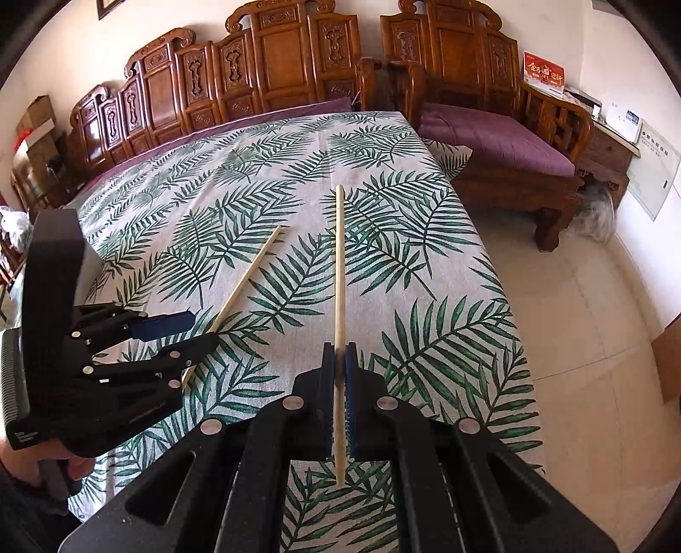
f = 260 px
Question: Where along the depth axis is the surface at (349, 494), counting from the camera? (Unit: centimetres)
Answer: That's 12.5 centimetres.

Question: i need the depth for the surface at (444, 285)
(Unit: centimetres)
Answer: Looks like 21.2 centimetres.

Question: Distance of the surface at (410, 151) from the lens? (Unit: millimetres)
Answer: About 370 millimetres from the camera.

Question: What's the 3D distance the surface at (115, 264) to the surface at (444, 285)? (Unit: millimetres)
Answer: Looks like 424 millimetres.

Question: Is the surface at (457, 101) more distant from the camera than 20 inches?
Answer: yes

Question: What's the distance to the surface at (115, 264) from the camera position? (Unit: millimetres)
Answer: About 280 millimetres from the camera.

